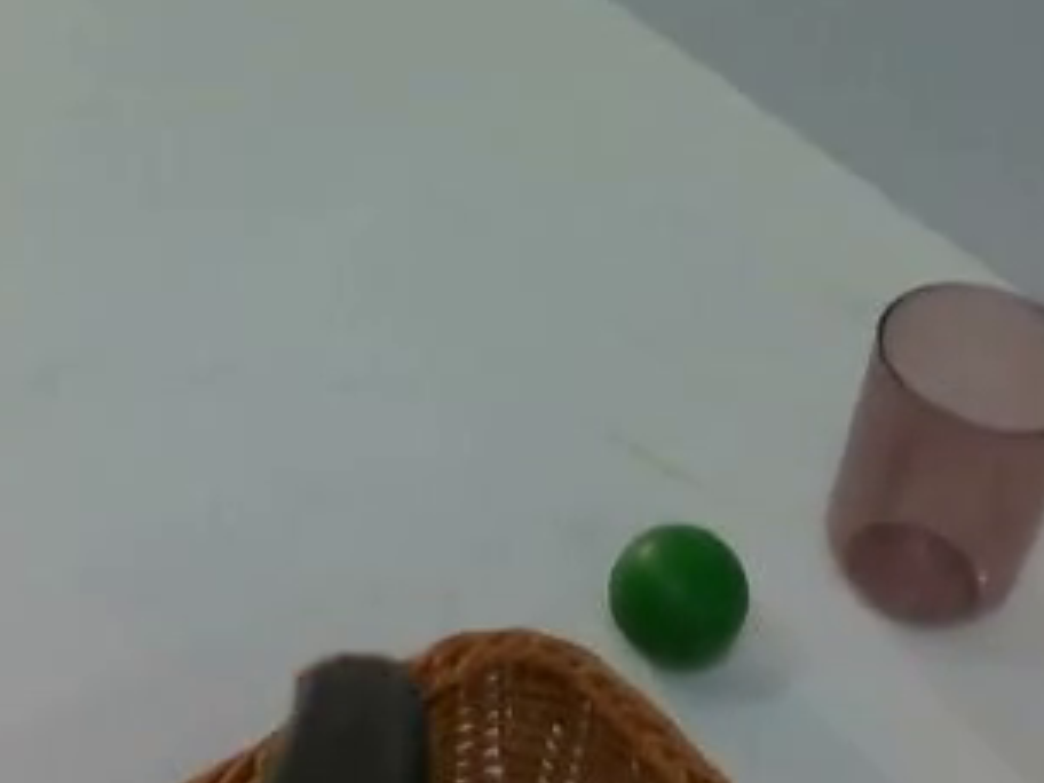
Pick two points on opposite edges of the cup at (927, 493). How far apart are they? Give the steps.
True size ≈ 11.3 cm
Edge pixels: (875, 605), (1018, 300)
Size in pixels = √((1018 - 875)² + (605 - 300)²) = 337 px
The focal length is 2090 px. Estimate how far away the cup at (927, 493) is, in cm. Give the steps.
Depth = focal length · true size / size in pixels = 2090 · 11.3 / 337 = 70.1 cm
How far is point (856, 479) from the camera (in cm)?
69.9
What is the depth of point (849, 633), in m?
0.700
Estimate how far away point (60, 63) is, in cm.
92.2
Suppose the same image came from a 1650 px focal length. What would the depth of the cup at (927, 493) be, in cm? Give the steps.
Depth = focal length · true size / size in pixels = 1650 · 11.3 / 337 = 55.3 cm
